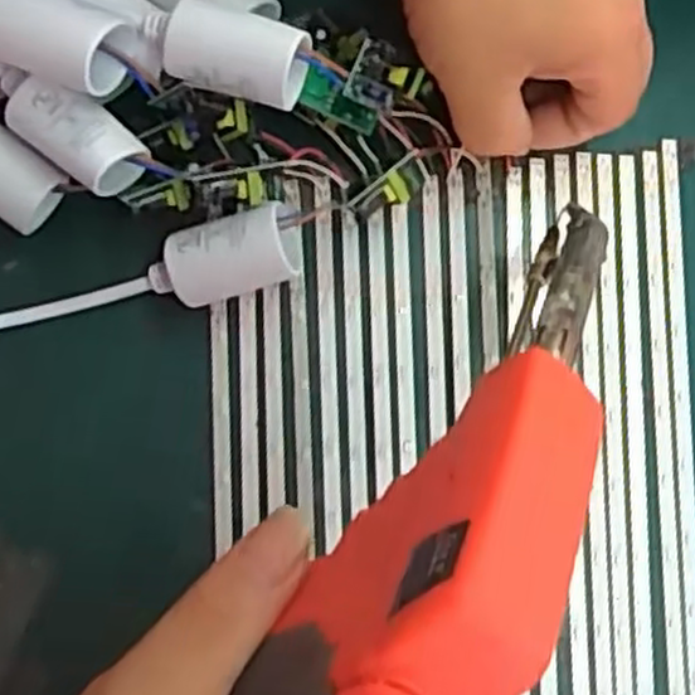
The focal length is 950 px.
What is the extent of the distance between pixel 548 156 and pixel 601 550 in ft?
0.489

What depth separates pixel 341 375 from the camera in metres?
0.353

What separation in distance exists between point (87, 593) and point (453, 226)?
0.189 m

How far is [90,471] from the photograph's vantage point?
0.349m

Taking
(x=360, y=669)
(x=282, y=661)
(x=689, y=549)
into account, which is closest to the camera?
(x=360, y=669)

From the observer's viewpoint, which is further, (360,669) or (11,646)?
(11,646)

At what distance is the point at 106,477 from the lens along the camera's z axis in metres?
0.348

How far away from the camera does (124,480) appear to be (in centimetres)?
34.9

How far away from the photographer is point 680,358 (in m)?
0.367

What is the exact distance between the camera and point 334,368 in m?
0.354

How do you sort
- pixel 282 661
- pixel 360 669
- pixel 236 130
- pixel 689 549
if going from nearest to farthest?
pixel 360 669 < pixel 282 661 < pixel 236 130 < pixel 689 549

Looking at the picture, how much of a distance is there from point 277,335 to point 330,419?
0.121 ft

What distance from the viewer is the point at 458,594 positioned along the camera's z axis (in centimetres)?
18.6

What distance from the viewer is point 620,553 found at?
35.3 centimetres

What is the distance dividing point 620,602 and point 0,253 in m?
0.261

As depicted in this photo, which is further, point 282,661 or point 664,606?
point 664,606

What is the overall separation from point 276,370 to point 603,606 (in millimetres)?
145

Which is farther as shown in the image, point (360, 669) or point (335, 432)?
point (335, 432)

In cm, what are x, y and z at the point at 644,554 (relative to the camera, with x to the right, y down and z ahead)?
(10.7, 7.4, 35.3)

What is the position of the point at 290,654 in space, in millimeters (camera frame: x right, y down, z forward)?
(-14, 72, 234)

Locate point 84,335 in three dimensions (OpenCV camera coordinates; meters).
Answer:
(-0.097, -0.005, 0.352)

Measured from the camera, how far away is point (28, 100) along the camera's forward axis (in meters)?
0.307

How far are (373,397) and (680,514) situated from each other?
0.397 ft
